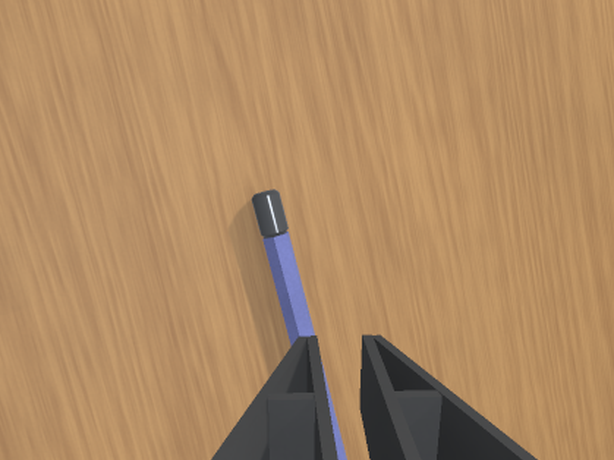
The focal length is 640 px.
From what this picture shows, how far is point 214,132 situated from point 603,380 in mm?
165

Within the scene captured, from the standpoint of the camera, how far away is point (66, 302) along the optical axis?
0.15 metres

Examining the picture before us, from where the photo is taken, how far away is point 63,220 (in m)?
0.15

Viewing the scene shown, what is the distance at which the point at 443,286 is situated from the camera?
7.85 inches

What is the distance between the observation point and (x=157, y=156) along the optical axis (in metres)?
0.16

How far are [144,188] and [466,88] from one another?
104mm

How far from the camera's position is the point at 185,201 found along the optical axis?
166 millimetres

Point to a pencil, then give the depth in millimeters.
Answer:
[302, 325], 172 millimeters

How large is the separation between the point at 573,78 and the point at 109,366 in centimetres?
17.4

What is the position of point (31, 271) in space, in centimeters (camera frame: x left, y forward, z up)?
(6.6, 15.1, -1.0)

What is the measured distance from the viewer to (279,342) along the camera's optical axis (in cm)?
17.7

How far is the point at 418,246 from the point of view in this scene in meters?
0.20

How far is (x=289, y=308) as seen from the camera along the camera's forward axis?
6.75 inches

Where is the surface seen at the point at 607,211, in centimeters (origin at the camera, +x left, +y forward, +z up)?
(-10.6, 22.7, 0.6)
